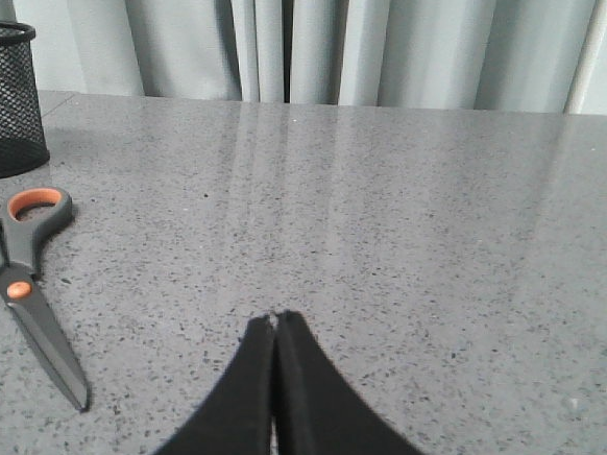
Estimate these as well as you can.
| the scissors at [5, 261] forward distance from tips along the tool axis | 14.2 centimeters. |
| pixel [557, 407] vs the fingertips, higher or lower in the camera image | Lower. |
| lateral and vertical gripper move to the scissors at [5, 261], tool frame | 13.7 centimeters left; 4.4 centimeters down. |
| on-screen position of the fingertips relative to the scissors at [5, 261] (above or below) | Below. |
